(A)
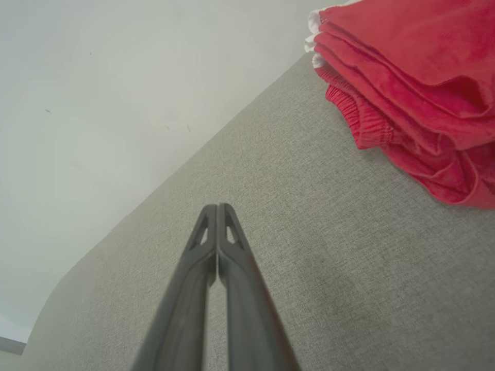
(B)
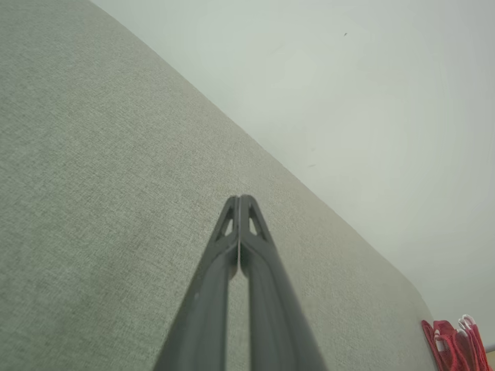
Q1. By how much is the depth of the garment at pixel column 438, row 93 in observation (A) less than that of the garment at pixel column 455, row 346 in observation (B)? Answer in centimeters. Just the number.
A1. 27.2

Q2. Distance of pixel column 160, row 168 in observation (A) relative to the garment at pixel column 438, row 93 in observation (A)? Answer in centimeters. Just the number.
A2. 60.2

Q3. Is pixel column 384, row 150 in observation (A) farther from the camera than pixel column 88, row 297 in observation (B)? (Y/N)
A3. Y

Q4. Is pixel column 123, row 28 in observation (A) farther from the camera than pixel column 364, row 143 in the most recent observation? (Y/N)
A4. N

